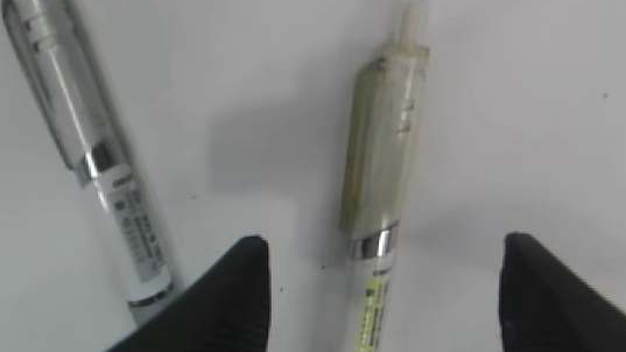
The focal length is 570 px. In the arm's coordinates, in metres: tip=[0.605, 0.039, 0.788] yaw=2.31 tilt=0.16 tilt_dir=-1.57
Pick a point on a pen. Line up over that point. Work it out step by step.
Pen: at (40, 25)
Going straight down, the gripper lands at: (392, 233)
Gap right in the image ≈ -0.084 m
Gap up in the image ≈ 0.049 m
Image right, in the arm's axes = (cos(yaw), sin(yaw)) = (cos(2.31), sin(2.31)) = (-0.674, 0.739)
Image up, in the arm's axes = (-sin(yaw), cos(yaw)) = (-0.739, -0.674)
Move = gap right × image right + gap up × image up = -0.084 × (-0.674, 0.739) + 0.049 × (-0.739, -0.674) = (0.020, -0.095) m
Goal = tip + move = (0.605, 0.039) + (0.020, -0.095) = (0.625, -0.056) m
Length of the move = √(0.020² + (-0.095)²) = 0.097 m
Already lined up (within 0.02 m)? 0.097 ≥ 0.02, so no
